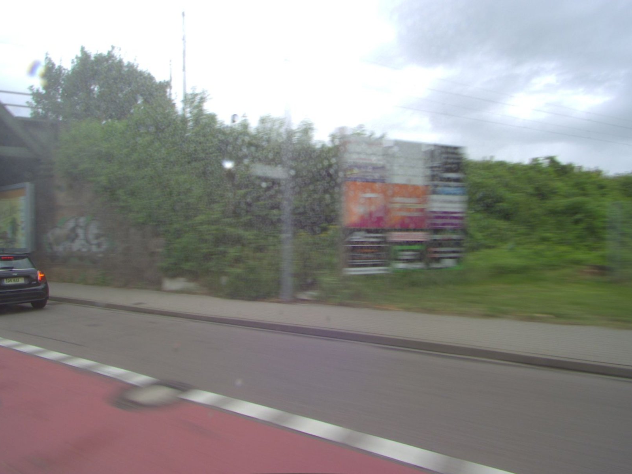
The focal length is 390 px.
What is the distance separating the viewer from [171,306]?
9.20m

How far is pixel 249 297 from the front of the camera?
968 cm

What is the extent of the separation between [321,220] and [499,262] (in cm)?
637

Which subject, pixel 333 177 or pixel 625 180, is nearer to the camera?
pixel 333 177

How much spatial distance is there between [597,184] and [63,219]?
32.4 metres

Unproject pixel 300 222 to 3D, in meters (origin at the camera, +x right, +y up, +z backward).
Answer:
(-0.61, 0.51, -14.48)

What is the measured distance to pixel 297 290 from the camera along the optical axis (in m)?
9.74

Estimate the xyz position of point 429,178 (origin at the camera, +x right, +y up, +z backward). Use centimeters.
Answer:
(307, 153, -1079)

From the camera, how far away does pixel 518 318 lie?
729 cm

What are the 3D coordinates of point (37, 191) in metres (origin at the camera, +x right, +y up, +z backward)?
(-11.74, 1.83, -15.77)

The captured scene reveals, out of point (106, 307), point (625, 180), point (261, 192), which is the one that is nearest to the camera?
point (106, 307)

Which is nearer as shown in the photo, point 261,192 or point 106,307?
point 106,307

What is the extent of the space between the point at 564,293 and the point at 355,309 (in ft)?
17.1

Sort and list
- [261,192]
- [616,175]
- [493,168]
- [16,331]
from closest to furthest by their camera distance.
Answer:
[16,331]
[261,192]
[493,168]
[616,175]

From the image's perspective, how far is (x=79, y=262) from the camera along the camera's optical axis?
1398cm

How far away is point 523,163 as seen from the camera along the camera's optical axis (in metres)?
26.9

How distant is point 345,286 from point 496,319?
347 cm

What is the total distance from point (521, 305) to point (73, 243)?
49.1 feet

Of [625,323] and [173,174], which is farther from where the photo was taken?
[173,174]

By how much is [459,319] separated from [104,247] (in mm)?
12000

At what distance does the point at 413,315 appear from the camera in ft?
25.5

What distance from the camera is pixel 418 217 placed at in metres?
10.6

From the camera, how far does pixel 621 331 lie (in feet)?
21.0
